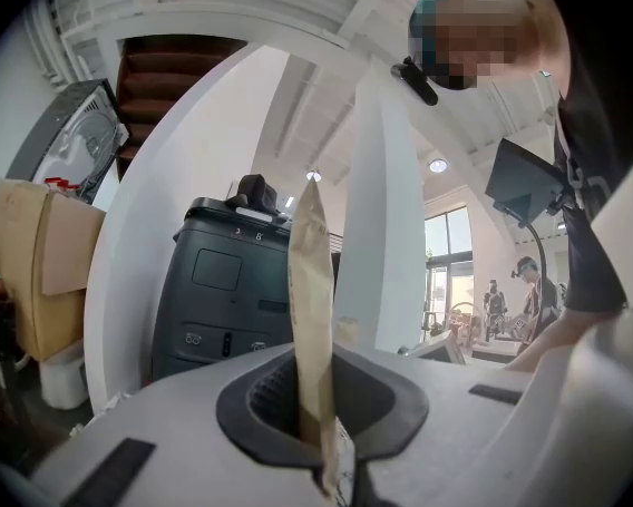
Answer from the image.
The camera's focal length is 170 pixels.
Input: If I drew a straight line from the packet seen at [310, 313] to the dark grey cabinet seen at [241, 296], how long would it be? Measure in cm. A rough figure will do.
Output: Just about 53 centimeters.
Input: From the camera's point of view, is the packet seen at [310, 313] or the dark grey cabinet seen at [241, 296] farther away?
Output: Probably the dark grey cabinet.
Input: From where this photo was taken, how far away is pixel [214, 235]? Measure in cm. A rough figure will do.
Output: Somewhere near 54 centimeters.
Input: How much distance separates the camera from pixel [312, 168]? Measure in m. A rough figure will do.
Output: 6.05 meters from the camera.
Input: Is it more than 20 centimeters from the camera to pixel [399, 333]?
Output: Yes.
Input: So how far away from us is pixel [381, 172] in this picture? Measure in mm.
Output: Close to 519 millimeters.
